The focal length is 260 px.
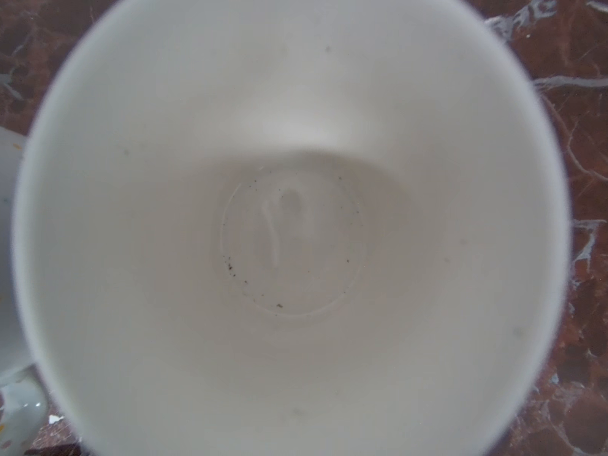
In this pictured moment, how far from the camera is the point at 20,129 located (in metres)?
0.152

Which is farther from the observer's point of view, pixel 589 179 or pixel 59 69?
pixel 589 179

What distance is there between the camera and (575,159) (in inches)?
7.08

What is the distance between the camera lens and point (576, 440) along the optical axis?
0.173 meters

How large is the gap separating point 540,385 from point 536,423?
0.87 inches

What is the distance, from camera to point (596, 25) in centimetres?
18.4

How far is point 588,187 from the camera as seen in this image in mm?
180

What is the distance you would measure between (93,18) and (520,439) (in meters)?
0.370

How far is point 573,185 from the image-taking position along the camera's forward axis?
0.588ft

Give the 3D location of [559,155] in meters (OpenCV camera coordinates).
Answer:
(0.169, -0.045, 0.180)

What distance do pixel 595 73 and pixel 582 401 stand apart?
0.202m

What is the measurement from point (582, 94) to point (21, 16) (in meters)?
0.368

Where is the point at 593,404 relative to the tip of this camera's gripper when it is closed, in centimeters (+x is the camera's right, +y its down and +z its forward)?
(19.2, 5.6, 8.1)

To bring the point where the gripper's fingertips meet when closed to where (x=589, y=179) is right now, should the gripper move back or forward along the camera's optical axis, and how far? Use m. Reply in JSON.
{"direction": "forward", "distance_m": 0.086}

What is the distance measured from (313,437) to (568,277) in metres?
0.209

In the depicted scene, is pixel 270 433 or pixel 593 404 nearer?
pixel 270 433

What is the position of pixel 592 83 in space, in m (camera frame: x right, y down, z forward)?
(0.193, -0.091, 0.183)

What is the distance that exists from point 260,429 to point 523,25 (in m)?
0.261

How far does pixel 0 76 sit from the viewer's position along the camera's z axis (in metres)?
0.153

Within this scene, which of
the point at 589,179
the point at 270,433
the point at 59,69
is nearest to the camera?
the point at 270,433

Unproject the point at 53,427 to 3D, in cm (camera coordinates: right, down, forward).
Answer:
(-15.2, 11.3, 14.7)

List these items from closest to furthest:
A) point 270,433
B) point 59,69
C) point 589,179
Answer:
point 270,433, point 59,69, point 589,179

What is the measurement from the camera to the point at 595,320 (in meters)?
0.177

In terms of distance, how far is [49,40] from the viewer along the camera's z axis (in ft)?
0.511

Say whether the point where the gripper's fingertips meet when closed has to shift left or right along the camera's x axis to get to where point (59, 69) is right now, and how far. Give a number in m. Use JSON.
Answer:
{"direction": "left", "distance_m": 0.149}

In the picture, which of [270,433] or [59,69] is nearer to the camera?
[270,433]

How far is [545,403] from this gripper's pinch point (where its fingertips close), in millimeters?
187
